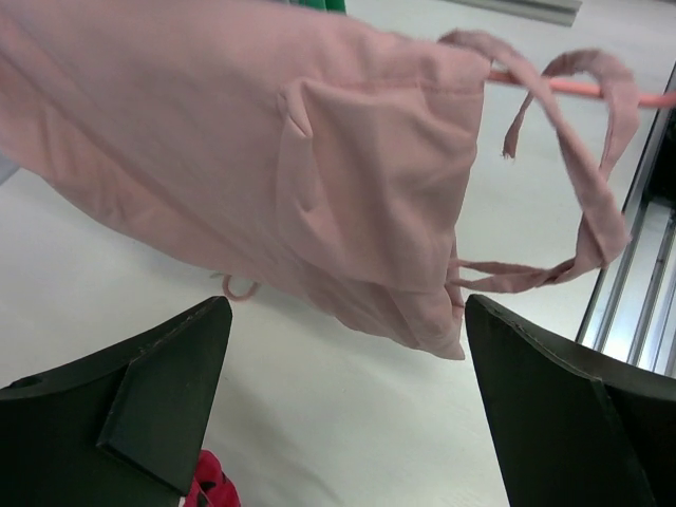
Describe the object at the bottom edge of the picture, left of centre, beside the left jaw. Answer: Red item with dark pattern
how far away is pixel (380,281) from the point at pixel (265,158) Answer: 0.071 m
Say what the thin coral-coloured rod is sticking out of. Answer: The pink cloth
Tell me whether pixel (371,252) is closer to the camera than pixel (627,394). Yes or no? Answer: no
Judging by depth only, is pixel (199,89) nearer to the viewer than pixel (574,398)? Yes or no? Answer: no
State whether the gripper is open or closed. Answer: The gripper is open.
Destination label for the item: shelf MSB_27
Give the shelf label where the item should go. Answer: Shelf MSB_27
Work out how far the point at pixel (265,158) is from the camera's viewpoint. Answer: 0.171 m
